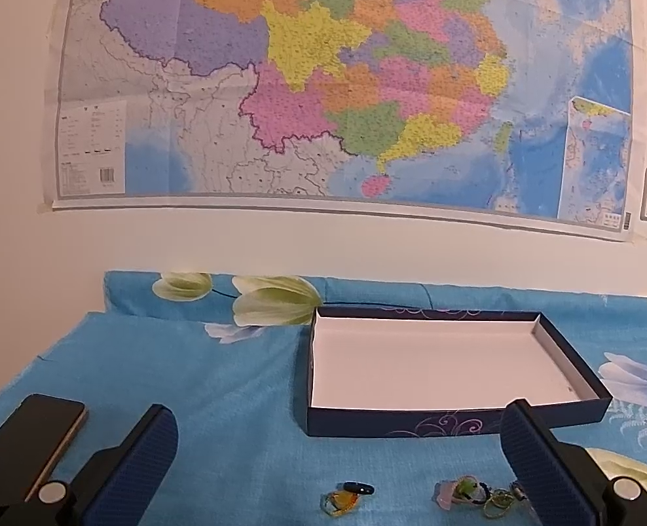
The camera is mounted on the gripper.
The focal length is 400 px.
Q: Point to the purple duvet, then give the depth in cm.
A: purple duvet not found
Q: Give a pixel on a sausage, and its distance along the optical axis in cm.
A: sausage not found
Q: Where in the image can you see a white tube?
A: not in view
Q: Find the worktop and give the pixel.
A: column 217, row 394
